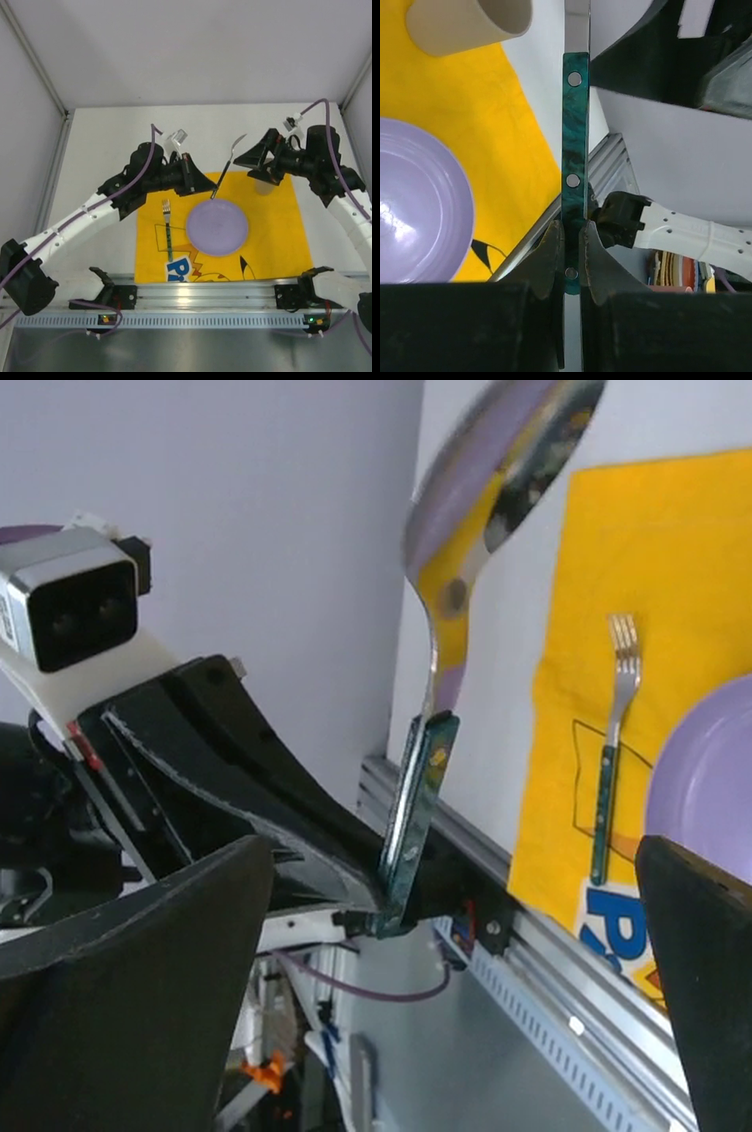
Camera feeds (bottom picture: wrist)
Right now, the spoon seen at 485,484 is 8 centimeters from the gripper tips.
